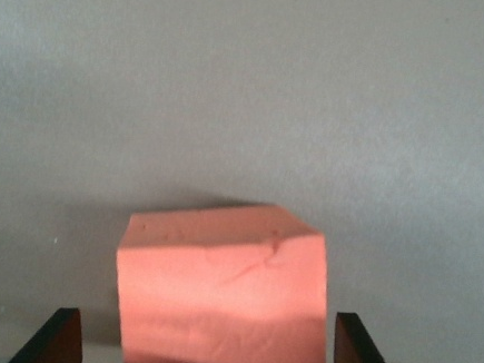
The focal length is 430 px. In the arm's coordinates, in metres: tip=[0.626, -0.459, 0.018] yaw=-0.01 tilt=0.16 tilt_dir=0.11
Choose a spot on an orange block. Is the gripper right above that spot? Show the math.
Orange block: at (224, 320)
Spot straight below the gripper: (208, 337)
Gap right in the picture ≈ 0.002 m
Gap up in the picture ≈ 0.022 m
Picture right, in the arm's axes = (cos(yaw), sin(yaw)) = (cos(-0.01), sin(-0.01)) = (1.000, -0.010)
Picture up, in the arm's axes = (-sin(yaw), cos(yaw)) = (0.010, 1.000)
Move = gap right × picture right + gap up × picture up = 0.002 × (1.000, -0.010) + 0.022 × (0.010, 1.000) = (0.002, 0.022) m
Target = tip + move = (0.626, -0.459) + (0.002, 0.022) = (0.628, -0.437) m
Length of the move = √(0.002² + 0.022²) = 0.022 m
Lined up (within 0.02 m)? 0.022 ≥ 0.02, so no
